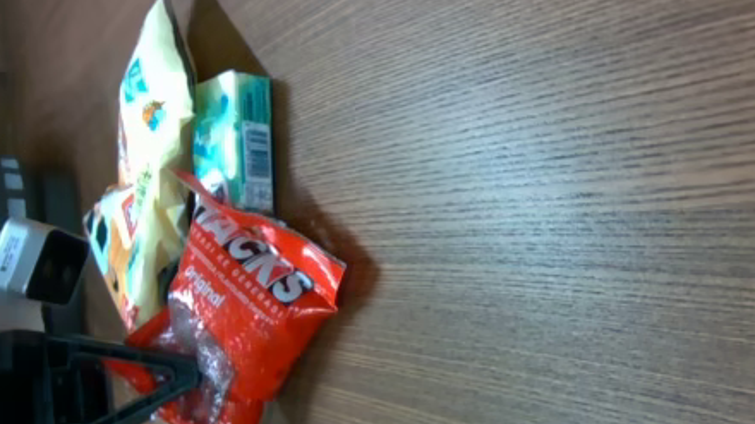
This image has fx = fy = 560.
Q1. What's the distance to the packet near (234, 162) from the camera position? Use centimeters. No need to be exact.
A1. Around 30cm.

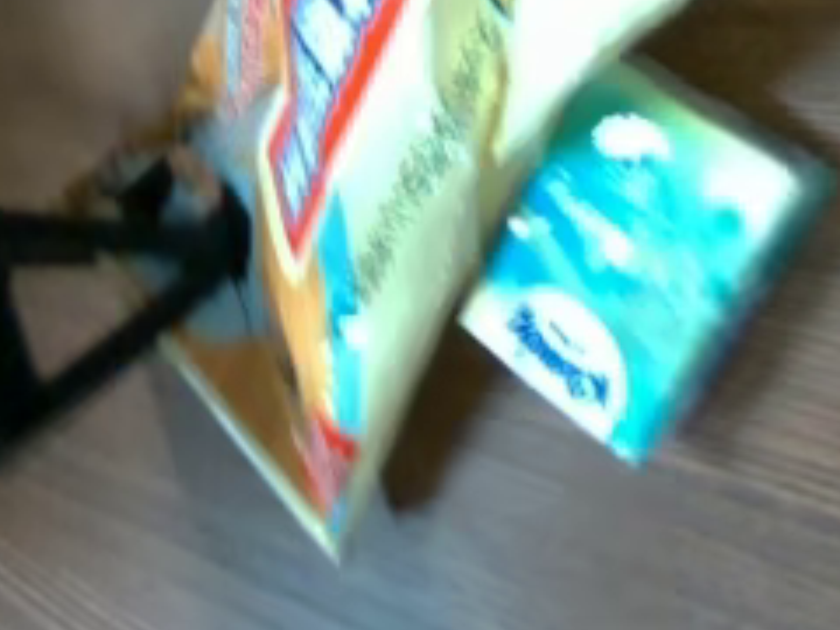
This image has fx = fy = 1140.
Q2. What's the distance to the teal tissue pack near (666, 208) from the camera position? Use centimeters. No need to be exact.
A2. Around 23cm.

